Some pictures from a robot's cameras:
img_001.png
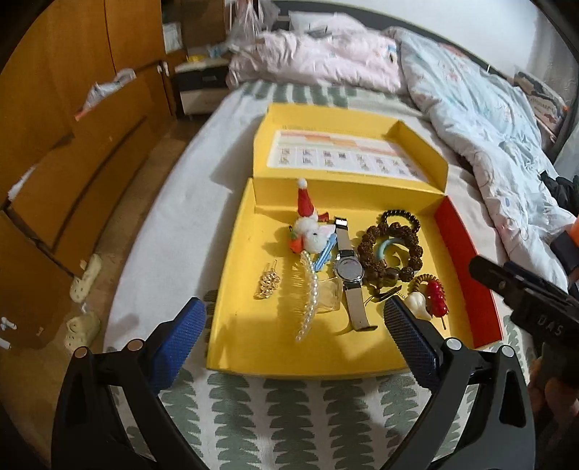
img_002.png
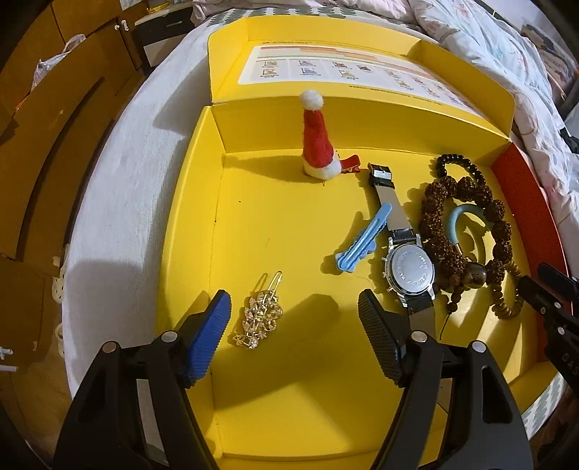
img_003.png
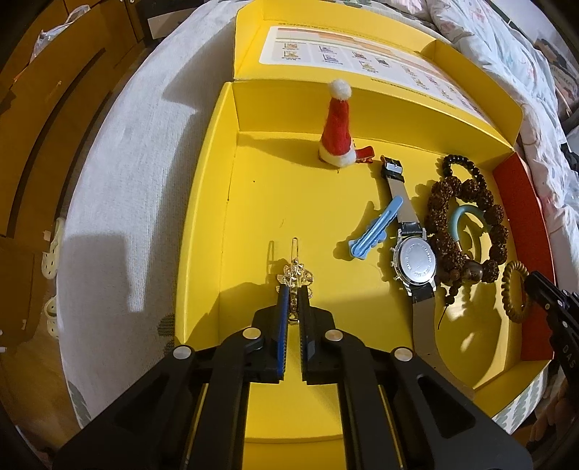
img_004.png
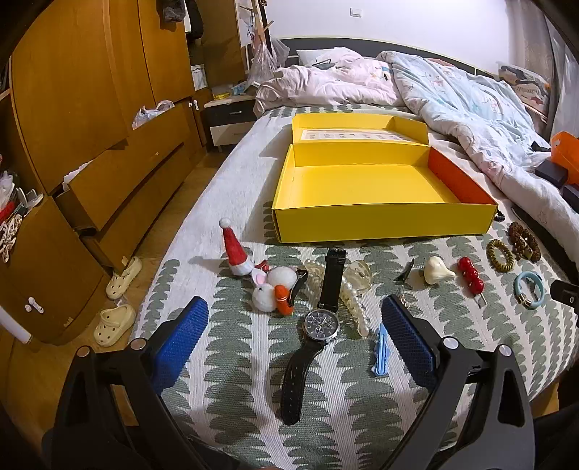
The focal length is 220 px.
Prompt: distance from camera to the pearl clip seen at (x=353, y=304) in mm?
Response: I'd estimate 213 mm.

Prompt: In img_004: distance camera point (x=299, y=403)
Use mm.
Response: The depth is 141 mm.

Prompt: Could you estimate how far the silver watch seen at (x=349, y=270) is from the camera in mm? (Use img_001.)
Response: Approximately 267 mm.

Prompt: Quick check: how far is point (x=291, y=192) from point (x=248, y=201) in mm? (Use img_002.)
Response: My estimate is 34 mm.

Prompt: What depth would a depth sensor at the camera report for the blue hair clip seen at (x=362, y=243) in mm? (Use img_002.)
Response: Somewhere near 139 mm.

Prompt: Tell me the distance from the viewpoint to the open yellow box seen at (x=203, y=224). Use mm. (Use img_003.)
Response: It's about 107 mm away.

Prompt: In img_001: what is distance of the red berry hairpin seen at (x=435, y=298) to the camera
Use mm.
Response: About 230 mm from the camera.

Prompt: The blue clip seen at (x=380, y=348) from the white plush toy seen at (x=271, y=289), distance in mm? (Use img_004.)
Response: Approximately 126 mm.

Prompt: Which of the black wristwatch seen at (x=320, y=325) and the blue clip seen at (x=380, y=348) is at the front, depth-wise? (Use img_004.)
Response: Closer: the blue clip

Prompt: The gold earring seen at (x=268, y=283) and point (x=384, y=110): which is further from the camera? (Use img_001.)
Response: I'd go with point (x=384, y=110).

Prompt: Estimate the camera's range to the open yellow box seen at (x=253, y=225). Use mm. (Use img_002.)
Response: 157 mm from the camera.

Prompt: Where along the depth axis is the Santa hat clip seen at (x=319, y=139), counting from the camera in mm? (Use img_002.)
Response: I'd say 137 mm.

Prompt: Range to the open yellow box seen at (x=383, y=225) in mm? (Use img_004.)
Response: Its depth is about 264 mm.

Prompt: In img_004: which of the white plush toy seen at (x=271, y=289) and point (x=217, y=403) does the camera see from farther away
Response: That would be the white plush toy seen at (x=271, y=289).

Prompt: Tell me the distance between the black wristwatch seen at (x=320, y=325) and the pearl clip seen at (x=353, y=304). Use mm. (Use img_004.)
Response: approx 39 mm

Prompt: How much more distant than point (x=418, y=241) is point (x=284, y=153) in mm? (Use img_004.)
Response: It's 231 mm deeper.

